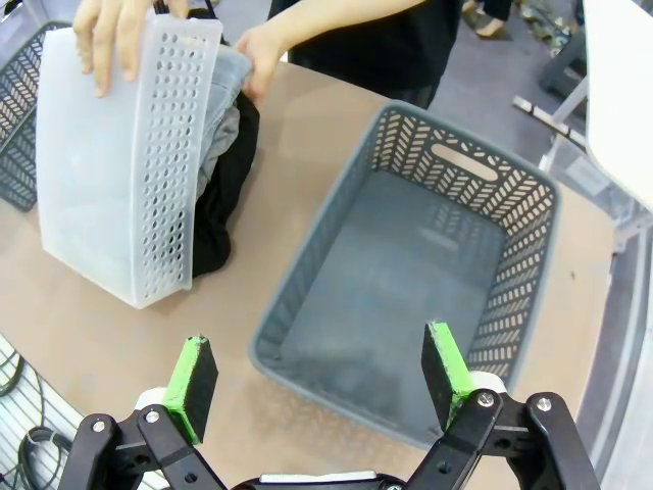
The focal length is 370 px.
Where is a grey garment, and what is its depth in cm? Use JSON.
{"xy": [232, 68], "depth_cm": 37.4}
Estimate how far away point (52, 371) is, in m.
0.383
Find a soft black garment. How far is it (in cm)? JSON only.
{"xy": [216, 204], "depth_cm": 41.3}
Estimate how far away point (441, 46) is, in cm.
53.0
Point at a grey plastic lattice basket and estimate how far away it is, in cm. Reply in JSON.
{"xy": [422, 237], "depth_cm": 45.0}
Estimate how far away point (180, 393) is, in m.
0.099
